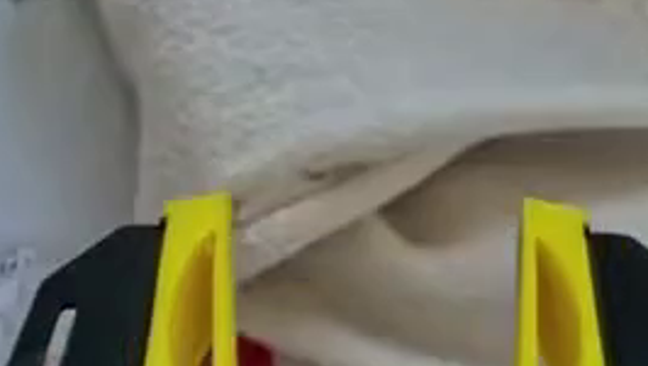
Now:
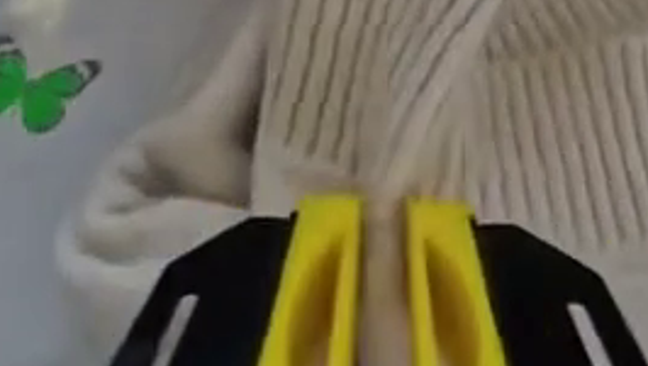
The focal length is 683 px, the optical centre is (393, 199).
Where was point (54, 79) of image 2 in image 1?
out of view
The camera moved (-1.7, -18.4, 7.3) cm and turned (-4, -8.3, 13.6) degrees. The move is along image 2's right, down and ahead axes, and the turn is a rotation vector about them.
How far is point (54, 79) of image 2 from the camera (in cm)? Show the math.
Same point in image 1: out of view, so can't triangulate
Depth: about 27.6 cm
